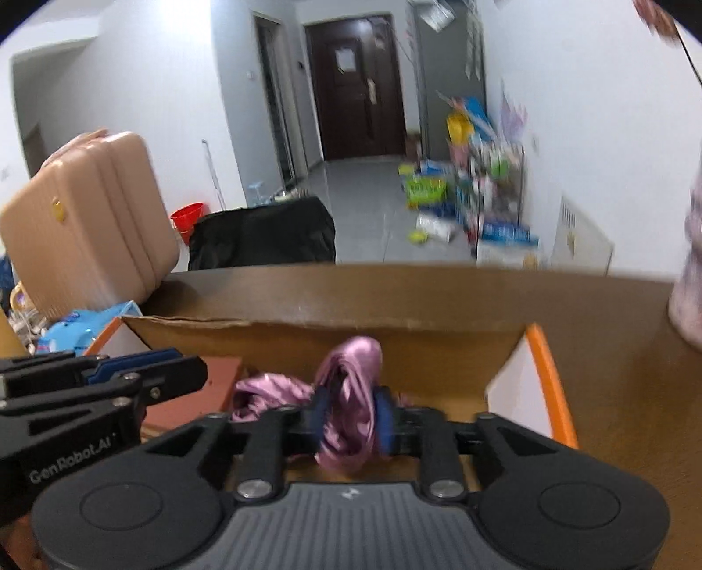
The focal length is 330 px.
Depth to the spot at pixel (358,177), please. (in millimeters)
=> 3370 millimeters.
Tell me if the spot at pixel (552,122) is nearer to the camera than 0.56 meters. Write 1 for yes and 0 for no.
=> 0
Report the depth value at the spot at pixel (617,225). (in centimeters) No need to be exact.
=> Its depth is about 65 centimeters.
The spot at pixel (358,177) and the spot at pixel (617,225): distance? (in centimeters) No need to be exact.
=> Looks like 308 centimeters.
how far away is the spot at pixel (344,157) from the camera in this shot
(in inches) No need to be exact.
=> About 161 inches from the camera.
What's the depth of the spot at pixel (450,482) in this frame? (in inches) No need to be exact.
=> Looks like 2 inches.
